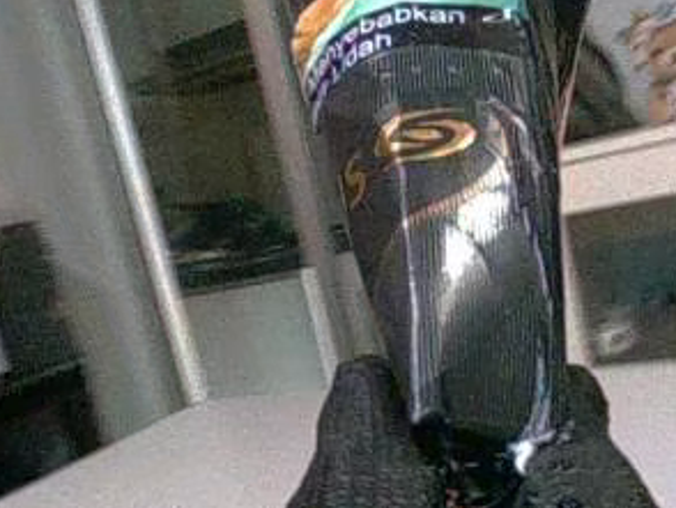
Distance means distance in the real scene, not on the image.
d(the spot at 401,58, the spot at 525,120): 2 centimeters
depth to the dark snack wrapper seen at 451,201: 10 centimeters
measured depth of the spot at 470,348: 9 centimeters
